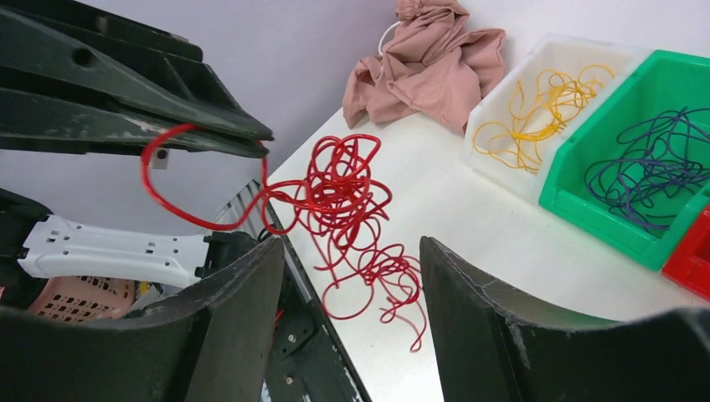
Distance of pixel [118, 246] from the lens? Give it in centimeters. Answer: Approximately 43.5 cm.
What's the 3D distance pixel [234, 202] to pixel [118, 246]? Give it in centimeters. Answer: The distance is about 35.7 cm.
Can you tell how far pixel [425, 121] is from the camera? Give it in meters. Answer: It's roughly 0.594 m from the lens.
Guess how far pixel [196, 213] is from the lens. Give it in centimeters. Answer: I'd say 78.5 cm.
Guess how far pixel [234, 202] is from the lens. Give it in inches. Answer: 31.0 in.
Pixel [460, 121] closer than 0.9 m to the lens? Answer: yep
